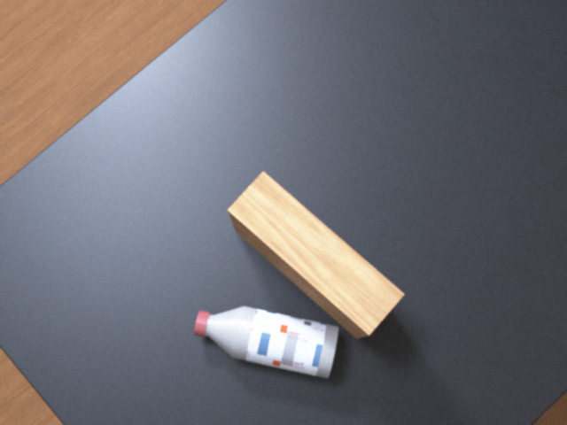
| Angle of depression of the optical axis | 80° |
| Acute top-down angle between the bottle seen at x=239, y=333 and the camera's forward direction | 79° |
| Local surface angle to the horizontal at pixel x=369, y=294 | 0° |
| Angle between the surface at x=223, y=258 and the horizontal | 0° |
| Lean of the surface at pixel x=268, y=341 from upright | 83° |
